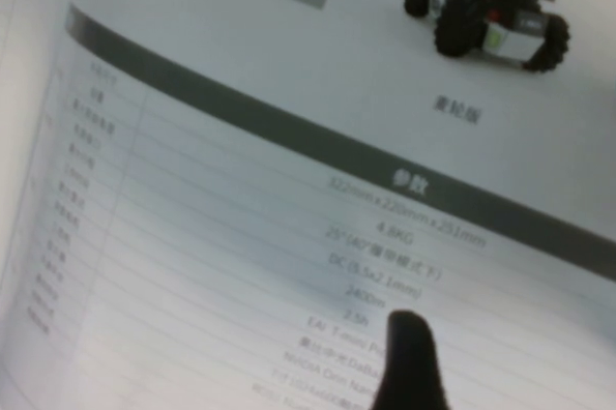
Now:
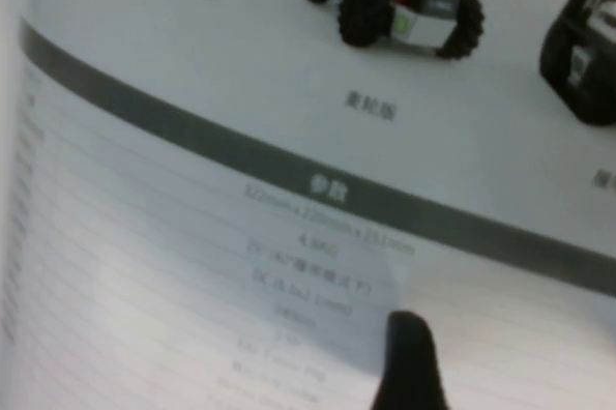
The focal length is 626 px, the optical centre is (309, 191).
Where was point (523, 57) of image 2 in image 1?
[603, 74]
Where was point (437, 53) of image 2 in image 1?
[524, 66]
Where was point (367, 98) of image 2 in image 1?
[454, 103]
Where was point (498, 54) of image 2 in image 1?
[580, 70]
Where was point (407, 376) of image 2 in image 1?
on the gripper
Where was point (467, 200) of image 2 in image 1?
[543, 202]
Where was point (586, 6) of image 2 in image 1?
out of view
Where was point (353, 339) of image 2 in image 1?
hidden
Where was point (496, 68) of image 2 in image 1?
[578, 83]
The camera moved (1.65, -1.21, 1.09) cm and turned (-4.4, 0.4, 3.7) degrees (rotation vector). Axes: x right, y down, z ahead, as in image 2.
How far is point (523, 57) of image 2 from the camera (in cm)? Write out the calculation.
Match in image 1: (603, 74)
Lens distortion: small
With the camera's turn undone = (603, 74) rotated by (4.4, -0.4, -3.7) degrees = (593, 5)
Parallax in x = 593 - 523 = 70 px
Pixels from centre = 593 - 309 = 284 px
Depth = (focal length · move right - pixels from centre · move ahead) / parallax = (626 · 1.65 - 284 · 1.09) / 70 = (1032.9 - 309.56) / 70 = 723.34 / 70 = 10.3 cm
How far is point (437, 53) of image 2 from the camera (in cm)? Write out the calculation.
Match in image 1: (524, 66)
Lens distortion: small
With the camera's turn undone = (524, 66) rotated by (4.4, -0.4, -3.7) degrees = (513, 2)
Parallax in x = 513 - 437 = 76 px
Pixels from centre = 513 - 309 = 204 px
Depth = (focal length · move right - pixels from centre · move ahead) / parallax = (626 · 1.65 - 204 · 1.09) / 76 = (1032.9 - 222.36) / 76 = 810.54 / 76 = 10.7 cm
